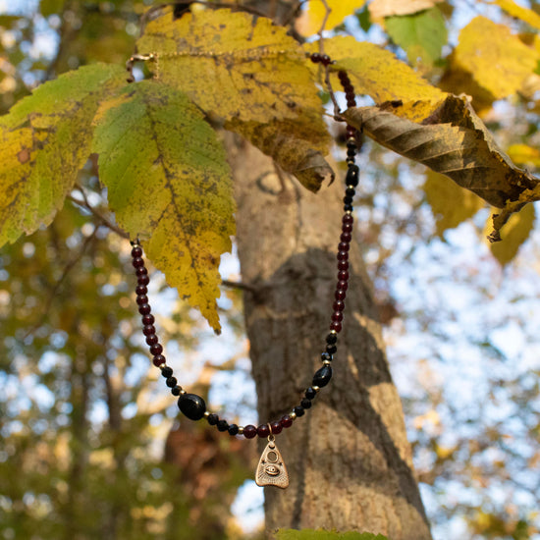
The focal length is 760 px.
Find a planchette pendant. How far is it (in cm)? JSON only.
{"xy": [271, 467], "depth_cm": 33.4}
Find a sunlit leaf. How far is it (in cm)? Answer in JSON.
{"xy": [168, 186], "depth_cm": 30.5}
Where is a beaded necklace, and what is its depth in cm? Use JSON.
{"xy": [320, 377], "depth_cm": 34.6}
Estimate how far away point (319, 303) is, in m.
0.41
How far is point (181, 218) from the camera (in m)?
0.30
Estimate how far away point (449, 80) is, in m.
0.47
